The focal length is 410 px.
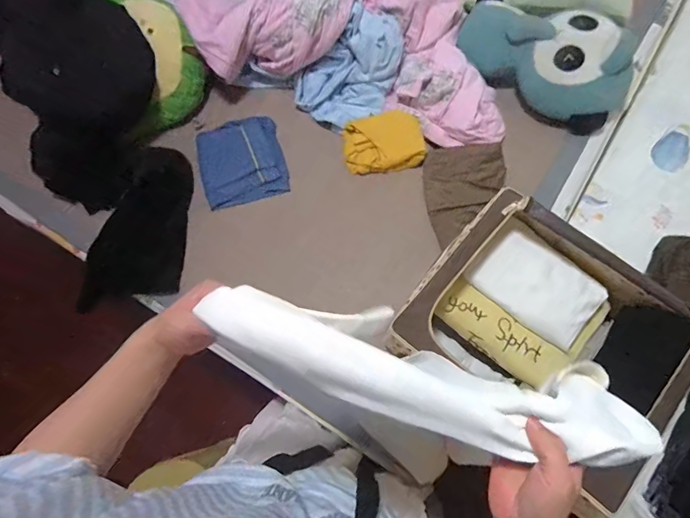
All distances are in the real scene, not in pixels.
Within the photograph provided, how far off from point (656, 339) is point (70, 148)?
1.659 m

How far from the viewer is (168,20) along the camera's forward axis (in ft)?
4.085

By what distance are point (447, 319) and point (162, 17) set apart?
1178mm

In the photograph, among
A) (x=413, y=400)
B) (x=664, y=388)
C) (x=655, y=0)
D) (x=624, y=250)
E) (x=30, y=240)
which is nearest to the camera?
(x=413, y=400)

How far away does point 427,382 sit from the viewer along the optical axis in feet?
1.156

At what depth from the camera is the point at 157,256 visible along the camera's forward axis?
54.10 inches

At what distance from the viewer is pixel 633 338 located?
80.8 cm

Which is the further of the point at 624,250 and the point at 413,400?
the point at 624,250

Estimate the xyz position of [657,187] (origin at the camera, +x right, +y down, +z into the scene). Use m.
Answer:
(0.879, -0.201, 1.091)

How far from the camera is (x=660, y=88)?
1.214m

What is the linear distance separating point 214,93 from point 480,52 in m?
0.840

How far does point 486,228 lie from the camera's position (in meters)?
0.829

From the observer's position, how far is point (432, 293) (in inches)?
31.74

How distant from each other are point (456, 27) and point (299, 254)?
849mm

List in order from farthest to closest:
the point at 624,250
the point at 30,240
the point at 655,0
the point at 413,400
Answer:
the point at 655,0, the point at 30,240, the point at 624,250, the point at 413,400

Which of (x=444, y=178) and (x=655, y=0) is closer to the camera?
(x=444, y=178)

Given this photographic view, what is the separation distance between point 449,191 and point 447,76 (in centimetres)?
32.5

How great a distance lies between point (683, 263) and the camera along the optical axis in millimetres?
958

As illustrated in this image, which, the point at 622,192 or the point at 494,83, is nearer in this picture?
the point at 622,192

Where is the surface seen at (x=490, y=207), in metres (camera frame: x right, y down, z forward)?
(0.305, -0.108, 0.839)

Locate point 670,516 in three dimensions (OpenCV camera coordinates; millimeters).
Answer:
(680, 537, 808)

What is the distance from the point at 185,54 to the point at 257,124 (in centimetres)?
28.8

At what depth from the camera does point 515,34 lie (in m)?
1.180
